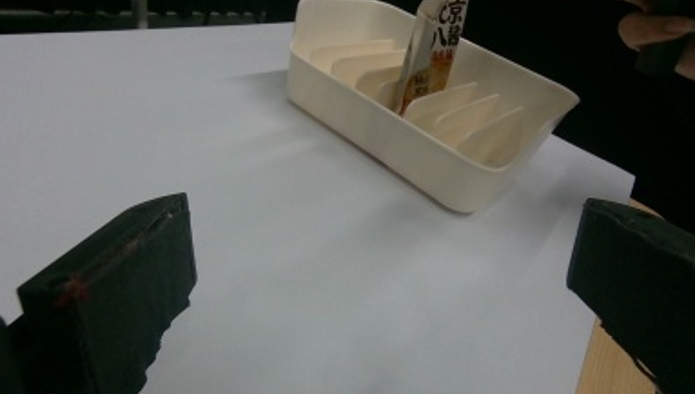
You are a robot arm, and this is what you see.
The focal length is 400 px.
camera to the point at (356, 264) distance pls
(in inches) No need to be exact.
10 inches.
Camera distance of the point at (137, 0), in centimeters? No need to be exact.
147 centimeters.
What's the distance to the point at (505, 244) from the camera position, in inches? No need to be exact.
12 inches.
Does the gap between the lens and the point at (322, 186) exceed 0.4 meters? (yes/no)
No.
